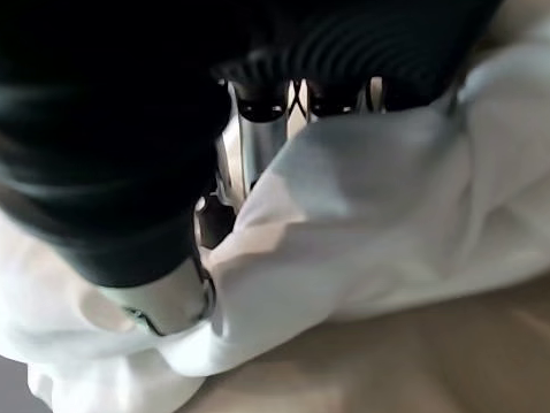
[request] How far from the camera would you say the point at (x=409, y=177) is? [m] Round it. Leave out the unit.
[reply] 0.11
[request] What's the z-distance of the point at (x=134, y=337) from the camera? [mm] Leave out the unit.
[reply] 136
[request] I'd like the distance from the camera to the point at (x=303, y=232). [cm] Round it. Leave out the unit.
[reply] 11
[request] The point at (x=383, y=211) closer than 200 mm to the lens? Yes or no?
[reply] Yes.
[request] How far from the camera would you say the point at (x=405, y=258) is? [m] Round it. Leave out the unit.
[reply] 0.12
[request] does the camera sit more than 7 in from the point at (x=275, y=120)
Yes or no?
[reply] No.
